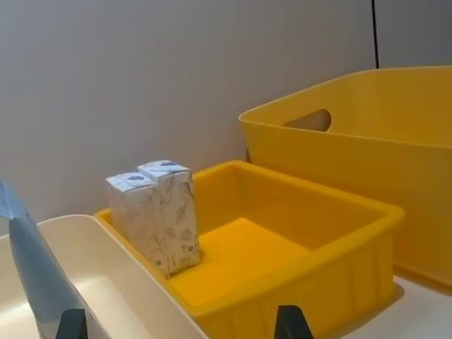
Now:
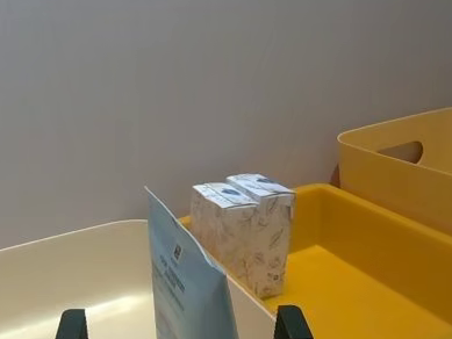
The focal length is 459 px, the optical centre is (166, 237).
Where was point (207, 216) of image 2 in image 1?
[116, 203]
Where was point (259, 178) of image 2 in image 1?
[164, 162]
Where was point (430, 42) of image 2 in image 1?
[313, 19]
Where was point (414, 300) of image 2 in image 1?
[314, 249]
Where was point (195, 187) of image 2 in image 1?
[107, 179]
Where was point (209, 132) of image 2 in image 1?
[117, 130]
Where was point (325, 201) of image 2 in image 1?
[238, 176]
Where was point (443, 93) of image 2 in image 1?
[338, 62]
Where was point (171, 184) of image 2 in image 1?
[91, 181]
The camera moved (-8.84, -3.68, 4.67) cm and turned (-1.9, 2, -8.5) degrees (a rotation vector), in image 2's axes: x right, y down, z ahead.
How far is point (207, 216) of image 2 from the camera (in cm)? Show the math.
Match in image 1: (116, 203)
Lens distortion: small
Without the rotation = (116, 203) rotated by (1.9, -2, 8.5) degrees = (106, 179)
Shift in x = 106 - 207 = -101 px
Pixels from centre = 106 - 166 = -60 px
Depth = (focal length · move right - pixels from centre · move ahead) / shift = (459 · (-8.84) - (-60) · 4.67) / (-101) = (-4057.56 - (-280.2)) / (-101) = -3777.36 / (-101) = 37.4 cm
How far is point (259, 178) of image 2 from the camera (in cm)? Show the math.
Match in image 1: (164, 162)
Lens distortion: small
Without the rotation = (164, 162) rotated by (1.9, -2, 8.5) degrees = (160, 146)
Shift in x = 160 - 259 = -99 px
Pixels from centre = 160 - 166 = -6 px
Depth = (focal length · move right - pixels from centre · move ahead) / shift = (459 · (-8.84) - (-6) · 4.67) / (-99) = (-4057.56 - (-28.02)) / (-99) = -4029.54 / (-99) = 40.7 cm
